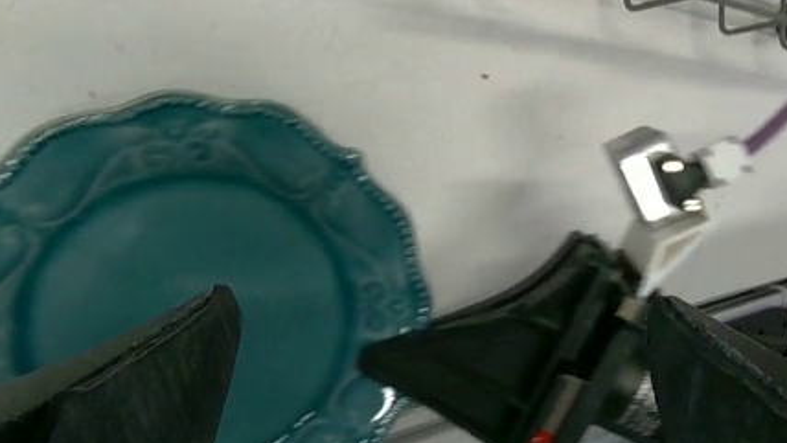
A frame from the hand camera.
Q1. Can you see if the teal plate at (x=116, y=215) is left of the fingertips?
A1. yep

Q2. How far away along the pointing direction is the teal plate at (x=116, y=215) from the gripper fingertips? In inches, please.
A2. 4.4in

